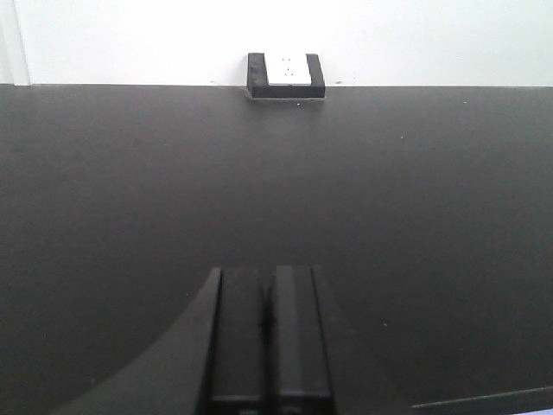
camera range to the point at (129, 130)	0.643 meters
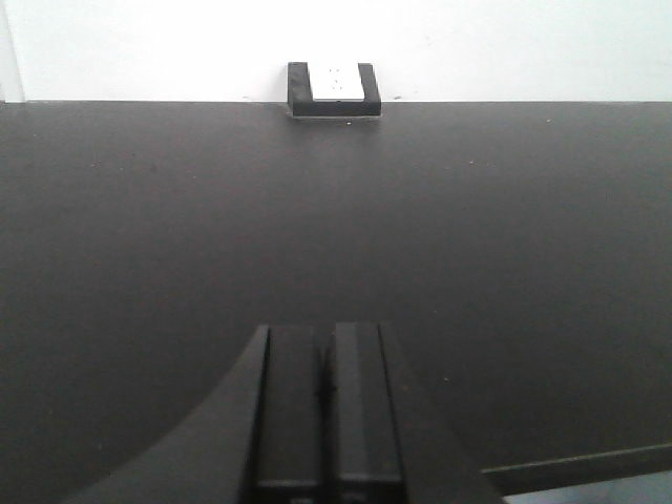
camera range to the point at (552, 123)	0.862 meters
